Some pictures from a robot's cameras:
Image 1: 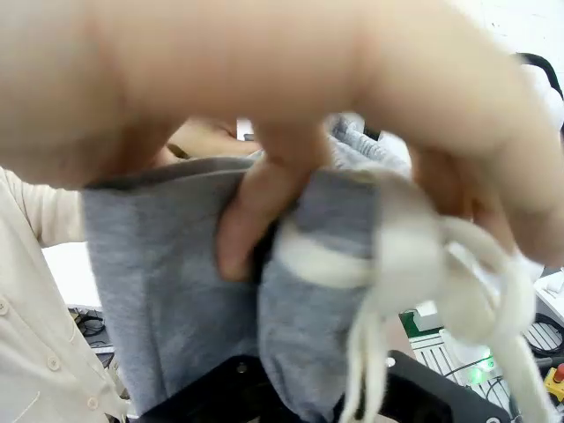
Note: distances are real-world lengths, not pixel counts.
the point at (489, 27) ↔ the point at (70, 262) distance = 254.0 cm
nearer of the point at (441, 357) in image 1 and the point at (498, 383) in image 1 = the point at (498, 383) in image 1
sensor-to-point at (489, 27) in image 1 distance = 132.3 cm
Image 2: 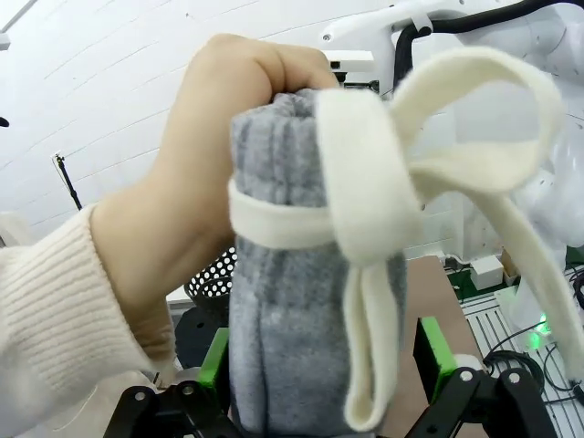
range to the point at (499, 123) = 142.2 cm
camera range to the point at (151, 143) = 173.6 cm
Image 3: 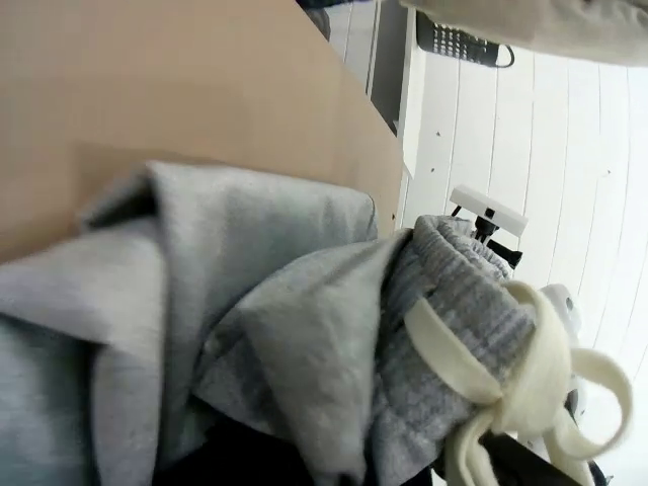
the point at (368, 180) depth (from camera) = 38.7 cm
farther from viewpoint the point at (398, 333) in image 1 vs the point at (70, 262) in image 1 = the point at (70, 262) in image 1
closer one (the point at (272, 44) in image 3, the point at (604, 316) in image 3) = the point at (272, 44) in image 3
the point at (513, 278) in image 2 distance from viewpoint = 136.4 cm
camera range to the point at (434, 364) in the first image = 72.7 cm
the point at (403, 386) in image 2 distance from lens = 53.4 cm
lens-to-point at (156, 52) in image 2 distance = 151.0 cm
